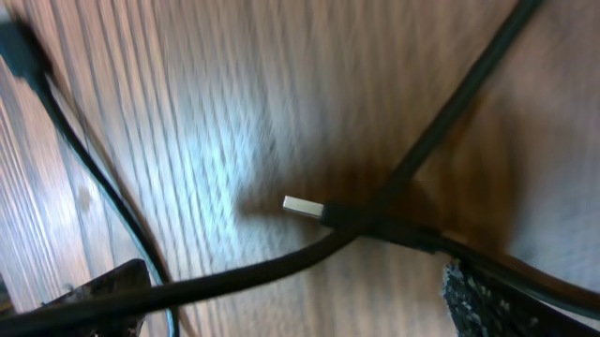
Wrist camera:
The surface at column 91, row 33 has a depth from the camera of 117 millimetres.
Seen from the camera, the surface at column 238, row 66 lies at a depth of 104 millimetres.
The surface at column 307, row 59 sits 97 millimetres from the camera.
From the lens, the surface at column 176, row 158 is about 120 millimetres away.
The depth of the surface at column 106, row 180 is 133 millimetres.
